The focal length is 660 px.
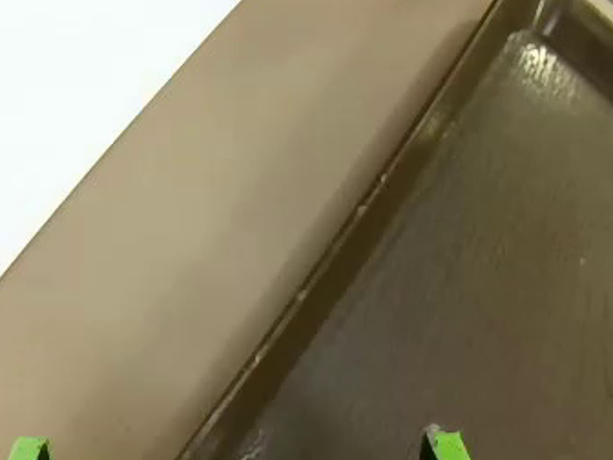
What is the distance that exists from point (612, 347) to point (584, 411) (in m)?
0.034

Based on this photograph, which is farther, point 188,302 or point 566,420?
point 566,420

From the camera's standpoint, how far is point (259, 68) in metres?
0.278

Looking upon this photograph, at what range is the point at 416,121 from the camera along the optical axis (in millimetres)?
256

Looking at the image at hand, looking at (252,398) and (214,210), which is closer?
(252,398)

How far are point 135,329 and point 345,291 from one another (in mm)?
83

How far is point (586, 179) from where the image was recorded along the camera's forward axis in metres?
0.302

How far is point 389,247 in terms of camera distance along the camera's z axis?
10.55 inches

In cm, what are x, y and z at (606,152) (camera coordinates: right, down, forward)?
(15.2, -4.0, 31.0)

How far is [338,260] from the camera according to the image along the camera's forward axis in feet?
0.783

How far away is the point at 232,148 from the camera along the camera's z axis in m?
0.267

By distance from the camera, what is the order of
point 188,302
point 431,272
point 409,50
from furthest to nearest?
point 409,50
point 431,272
point 188,302

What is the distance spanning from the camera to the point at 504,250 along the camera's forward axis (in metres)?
0.282

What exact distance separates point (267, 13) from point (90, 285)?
0.142 meters

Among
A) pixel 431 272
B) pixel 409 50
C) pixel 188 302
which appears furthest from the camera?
pixel 409 50

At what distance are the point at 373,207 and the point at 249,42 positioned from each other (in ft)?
0.309

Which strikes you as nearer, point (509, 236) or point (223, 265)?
point (223, 265)

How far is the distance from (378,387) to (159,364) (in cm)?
8.6

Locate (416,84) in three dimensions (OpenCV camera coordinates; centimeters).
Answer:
(5.1, -6.6, 29.6)

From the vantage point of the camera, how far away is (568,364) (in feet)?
0.915

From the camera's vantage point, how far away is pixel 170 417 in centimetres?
23.9

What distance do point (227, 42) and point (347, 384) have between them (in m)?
0.152

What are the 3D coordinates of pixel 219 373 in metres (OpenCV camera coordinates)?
(-0.033, 0.055, 0.247)
